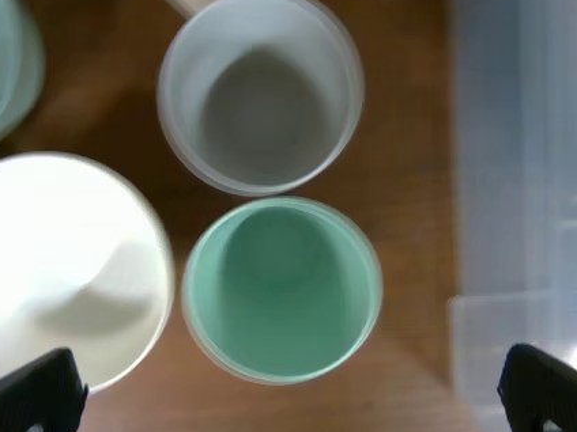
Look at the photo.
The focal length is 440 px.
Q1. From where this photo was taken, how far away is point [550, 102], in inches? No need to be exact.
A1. It's 10 inches away.

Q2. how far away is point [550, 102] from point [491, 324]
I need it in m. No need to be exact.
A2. ~0.14 meters

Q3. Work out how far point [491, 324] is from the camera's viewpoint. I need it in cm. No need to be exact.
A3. Its depth is about 27 centimeters.

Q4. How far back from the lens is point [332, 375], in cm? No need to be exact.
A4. 27 centimeters, roughly.

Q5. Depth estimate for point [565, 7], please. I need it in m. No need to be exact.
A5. Depth: 0.25 meters.

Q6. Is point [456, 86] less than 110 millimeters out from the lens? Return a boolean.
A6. False

